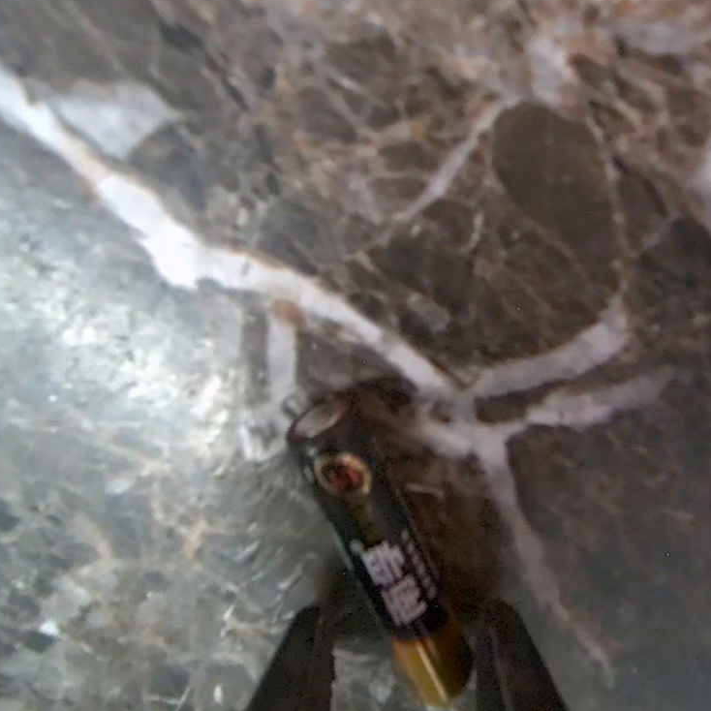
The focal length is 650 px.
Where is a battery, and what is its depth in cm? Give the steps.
Location: (339, 428)
Edges: (324, 399), (464, 687)
Span in pixels = sqrt((464 - 324)**2 + (687 - 399)**2) = 320 px
Actual span ~ 4.5 cm
Distance = focal length * actual span / span in pixels = 650 * 4.5 / 320 = 9.1 cm
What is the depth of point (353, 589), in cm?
9.8
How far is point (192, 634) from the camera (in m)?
0.101
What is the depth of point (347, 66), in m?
0.076
